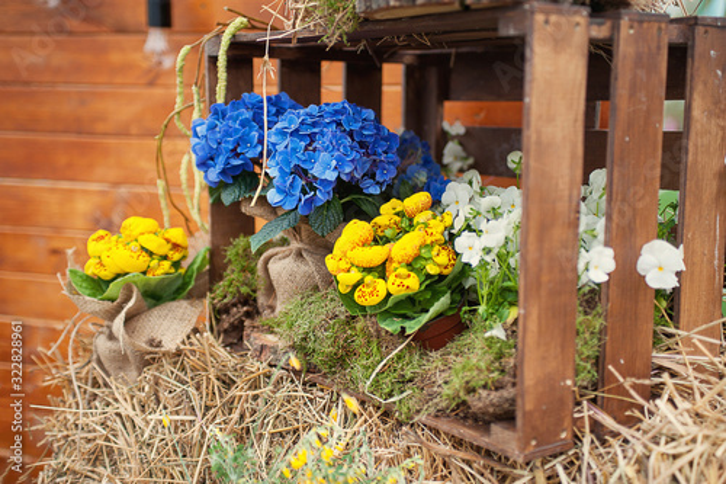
what depth is the burlap sack at pixel column 135, row 329 at
Approximately 1.59 meters.

Under 0.9 meters from the camera, the wooden slat at pixel column 632, row 202? Yes or no?
No.

Compute the depth of the green foliage at pixel column 143, row 284 in camera coordinates.
Approximately 1.59 meters.

Distance, the wooden slat at pixel column 632, row 202 to the hydrangea bloom cluster at pixel column 328, row 154?
Approximately 0.40 meters.

How far does the camera sit from the flower arrangement at pixel column 295, row 157?
Approximately 1.42 meters.

Next: the surface at column 532, row 121 or the hydrangea bloom cluster at pixel column 328, row 154, which is closer to the camera?
The surface at column 532, row 121.

